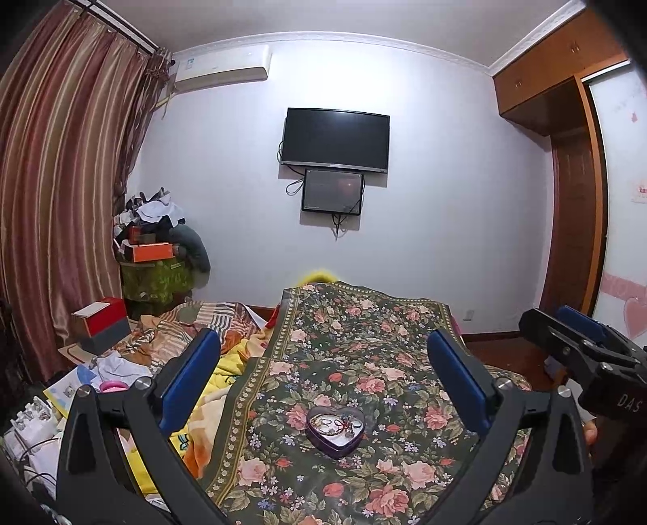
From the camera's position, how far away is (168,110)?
5.220 feet

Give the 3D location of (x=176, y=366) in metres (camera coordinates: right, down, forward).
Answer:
(-0.057, 0.041, 0.078)

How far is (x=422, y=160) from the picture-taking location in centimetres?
163.0

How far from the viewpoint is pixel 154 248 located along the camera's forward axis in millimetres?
1307

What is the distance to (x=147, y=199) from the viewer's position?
64.04 inches

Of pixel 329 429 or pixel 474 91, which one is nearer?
pixel 329 429

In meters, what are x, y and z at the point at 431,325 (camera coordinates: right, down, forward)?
(0.451, 0.273, 0.952)

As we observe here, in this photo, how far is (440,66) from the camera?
1.48m

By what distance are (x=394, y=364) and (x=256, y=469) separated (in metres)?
0.41

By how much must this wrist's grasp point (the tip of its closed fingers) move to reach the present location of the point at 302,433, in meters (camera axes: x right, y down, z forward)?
(-0.037, 0.261, 0.219)

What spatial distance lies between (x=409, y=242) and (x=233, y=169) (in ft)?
4.63

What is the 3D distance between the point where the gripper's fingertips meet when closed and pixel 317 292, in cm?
87.0

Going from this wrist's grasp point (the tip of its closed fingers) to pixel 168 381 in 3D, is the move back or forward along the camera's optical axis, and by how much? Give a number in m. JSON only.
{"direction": "back", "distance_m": 0.061}

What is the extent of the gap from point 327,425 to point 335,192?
1.47m

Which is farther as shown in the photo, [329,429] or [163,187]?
[163,187]

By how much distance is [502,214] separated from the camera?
5.464ft

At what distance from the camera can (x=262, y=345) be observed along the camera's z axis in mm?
753

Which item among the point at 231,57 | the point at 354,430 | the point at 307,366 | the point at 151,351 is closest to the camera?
the point at 354,430

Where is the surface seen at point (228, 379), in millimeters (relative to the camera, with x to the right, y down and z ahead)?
(-238, 296, 534)

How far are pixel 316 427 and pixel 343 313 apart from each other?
0.64m

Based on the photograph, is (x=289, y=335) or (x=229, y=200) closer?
(x=289, y=335)

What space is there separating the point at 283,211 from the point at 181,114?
1.31 meters

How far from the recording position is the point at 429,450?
0.30 metres

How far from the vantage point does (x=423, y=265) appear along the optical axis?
1765mm

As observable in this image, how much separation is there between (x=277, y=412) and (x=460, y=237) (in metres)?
1.81

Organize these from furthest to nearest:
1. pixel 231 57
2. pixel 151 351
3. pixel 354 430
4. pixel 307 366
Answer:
1. pixel 231 57
2. pixel 151 351
3. pixel 307 366
4. pixel 354 430

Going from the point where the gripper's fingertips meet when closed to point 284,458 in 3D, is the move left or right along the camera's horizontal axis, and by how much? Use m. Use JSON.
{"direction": "left", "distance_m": 0.061}
